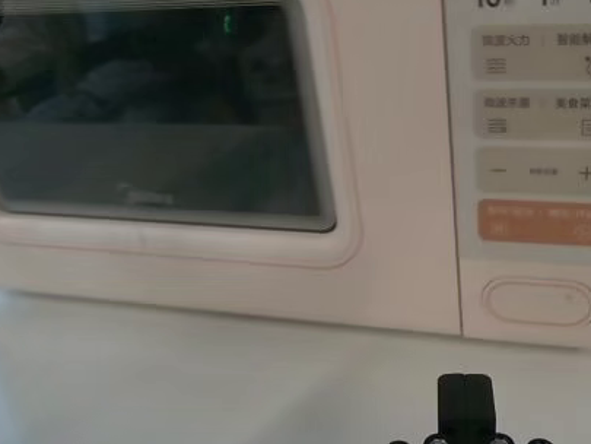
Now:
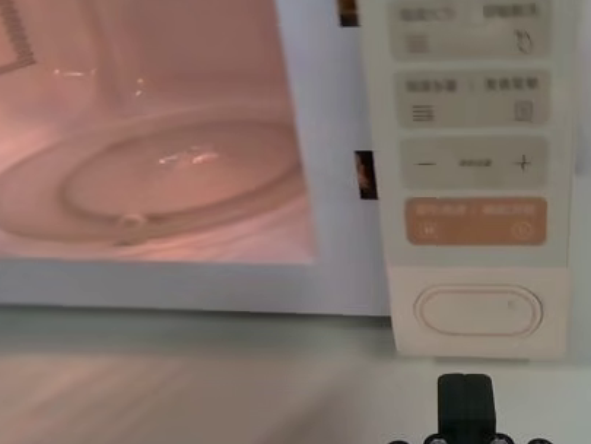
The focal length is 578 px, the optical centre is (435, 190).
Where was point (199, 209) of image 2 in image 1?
hidden
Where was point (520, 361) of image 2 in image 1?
[575, 350]
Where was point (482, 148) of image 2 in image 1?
[550, 158]
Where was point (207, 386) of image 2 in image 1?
[297, 354]
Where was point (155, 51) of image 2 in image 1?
hidden
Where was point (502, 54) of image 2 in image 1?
[572, 77]
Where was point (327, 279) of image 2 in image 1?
[405, 267]
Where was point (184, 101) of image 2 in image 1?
hidden
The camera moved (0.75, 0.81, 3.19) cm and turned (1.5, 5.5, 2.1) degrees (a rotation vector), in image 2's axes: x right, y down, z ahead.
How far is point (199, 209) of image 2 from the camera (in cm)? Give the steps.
Same point in image 1: hidden, so can't triangulate
Depth by eye ≈ 35.0 cm
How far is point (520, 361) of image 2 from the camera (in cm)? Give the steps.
Same point in image 1: (575, 350)
Lens distortion: small
Corrected for the turn = (575, 350) rotated by (-1.5, -5.5, -2.1) degrees = (524, 359)
Parallax in x = 524 - 520 = 4 px, too small to triangulate
Depth by eye ≈ 29.9 cm
